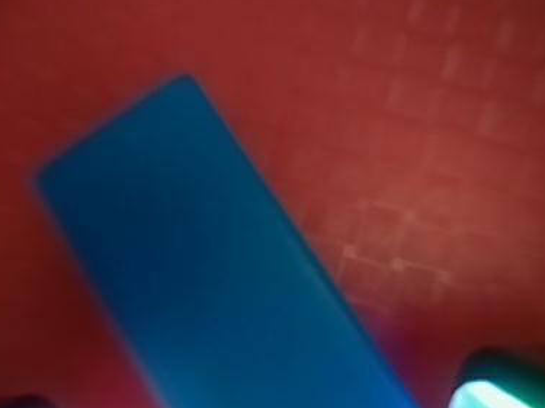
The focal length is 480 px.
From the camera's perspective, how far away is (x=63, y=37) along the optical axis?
4.07 inches

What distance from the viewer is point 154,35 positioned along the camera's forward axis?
0.103 meters

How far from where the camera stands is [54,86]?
0.334ft

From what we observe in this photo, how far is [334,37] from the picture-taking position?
0.103 meters

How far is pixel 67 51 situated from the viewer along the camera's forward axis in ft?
0.338

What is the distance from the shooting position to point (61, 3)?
0.343ft

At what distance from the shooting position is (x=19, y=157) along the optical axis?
0.328 ft
